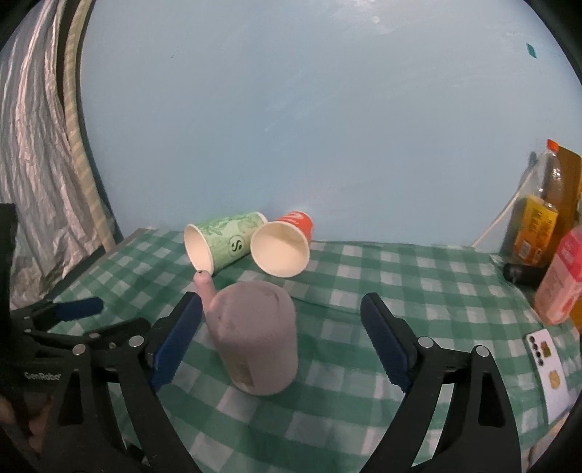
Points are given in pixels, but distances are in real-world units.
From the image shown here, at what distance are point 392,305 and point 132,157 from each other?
0.605m

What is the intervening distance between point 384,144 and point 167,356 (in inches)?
14.46

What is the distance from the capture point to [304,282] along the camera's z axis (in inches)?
12.65

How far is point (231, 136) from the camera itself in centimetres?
36.0

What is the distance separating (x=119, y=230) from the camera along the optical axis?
57.4 centimetres

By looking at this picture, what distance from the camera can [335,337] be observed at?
233mm

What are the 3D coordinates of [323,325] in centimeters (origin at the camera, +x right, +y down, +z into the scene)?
(4.9, 10.6, 25.0)

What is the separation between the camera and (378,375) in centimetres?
18.2

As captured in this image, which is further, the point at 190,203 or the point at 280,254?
the point at 190,203

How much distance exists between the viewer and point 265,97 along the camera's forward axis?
0.314m

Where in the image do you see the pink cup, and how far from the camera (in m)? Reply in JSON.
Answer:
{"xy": [256, 337], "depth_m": 0.136}

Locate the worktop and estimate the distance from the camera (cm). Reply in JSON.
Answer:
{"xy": [418, 287], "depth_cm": 28.3}

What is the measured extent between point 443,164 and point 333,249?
251mm

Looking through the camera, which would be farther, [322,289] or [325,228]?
[325,228]

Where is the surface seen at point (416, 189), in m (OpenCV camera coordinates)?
(0.227, -0.080, 0.326)

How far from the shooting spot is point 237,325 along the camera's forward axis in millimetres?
142

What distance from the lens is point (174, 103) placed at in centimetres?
34.7

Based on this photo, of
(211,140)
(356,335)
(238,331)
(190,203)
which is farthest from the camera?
(190,203)

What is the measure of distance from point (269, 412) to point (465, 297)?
30.9cm
